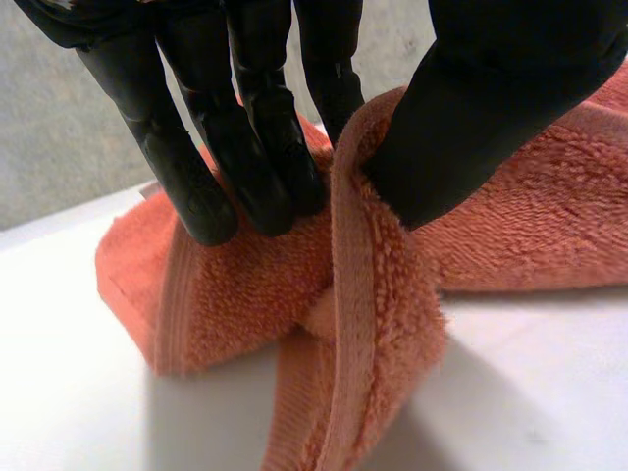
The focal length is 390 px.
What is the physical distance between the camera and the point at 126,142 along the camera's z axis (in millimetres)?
545

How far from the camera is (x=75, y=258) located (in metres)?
0.337

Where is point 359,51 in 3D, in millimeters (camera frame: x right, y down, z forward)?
(72, -302, 618)

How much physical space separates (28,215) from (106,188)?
0.351 ft

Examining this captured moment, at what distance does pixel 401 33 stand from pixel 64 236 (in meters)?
0.578

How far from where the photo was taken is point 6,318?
0.854 feet

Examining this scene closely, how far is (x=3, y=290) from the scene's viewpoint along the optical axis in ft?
1.007

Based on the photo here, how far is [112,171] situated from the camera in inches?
21.68

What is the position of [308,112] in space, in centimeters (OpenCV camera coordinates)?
(-1.0, -20.4, 62.2)

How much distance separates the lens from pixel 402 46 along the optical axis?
640 mm

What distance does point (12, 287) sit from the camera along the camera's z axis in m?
0.309

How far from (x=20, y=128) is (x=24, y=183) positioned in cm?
7.4

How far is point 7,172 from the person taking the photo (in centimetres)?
50.9

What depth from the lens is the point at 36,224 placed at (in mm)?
506

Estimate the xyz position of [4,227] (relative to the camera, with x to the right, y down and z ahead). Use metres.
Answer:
(-0.428, -0.016, 0.526)
